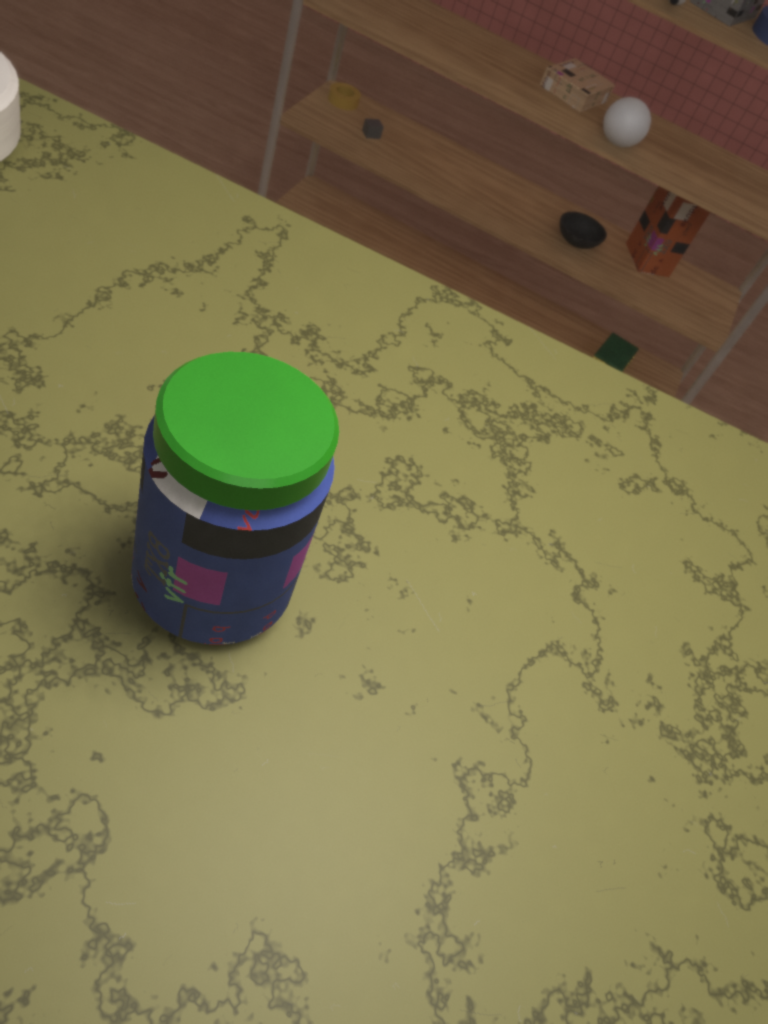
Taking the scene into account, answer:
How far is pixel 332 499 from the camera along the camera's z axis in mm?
400

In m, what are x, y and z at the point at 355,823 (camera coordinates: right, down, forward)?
(-0.010, 0.109, 0.314)

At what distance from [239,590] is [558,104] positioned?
4.159 ft

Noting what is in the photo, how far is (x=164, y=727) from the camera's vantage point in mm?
317

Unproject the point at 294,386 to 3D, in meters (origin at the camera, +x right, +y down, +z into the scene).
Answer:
(-0.029, -0.041, 0.295)

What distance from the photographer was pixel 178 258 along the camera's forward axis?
47.2cm

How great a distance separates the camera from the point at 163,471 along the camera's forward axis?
28.1cm

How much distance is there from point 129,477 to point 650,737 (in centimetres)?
24.2

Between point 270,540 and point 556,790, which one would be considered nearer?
point 270,540

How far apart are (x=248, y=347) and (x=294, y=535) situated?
179 millimetres

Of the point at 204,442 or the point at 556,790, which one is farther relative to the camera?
the point at 556,790

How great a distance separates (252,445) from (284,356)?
0.183 meters

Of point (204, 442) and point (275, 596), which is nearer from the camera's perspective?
point (204, 442)

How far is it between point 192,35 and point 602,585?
2425 mm

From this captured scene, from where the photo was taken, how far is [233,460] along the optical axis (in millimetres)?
269

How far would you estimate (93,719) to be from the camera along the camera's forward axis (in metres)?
0.312

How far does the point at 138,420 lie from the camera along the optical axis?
0.398 m

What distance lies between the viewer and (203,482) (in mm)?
268

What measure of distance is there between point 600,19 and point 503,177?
1111mm

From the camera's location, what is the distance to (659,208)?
1448 millimetres

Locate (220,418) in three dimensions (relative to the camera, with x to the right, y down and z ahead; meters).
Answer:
(-0.051, -0.029, 0.278)

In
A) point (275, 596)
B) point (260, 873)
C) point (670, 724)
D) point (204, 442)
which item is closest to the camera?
point (204, 442)

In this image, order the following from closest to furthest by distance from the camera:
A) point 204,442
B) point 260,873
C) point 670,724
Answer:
point 204,442, point 260,873, point 670,724
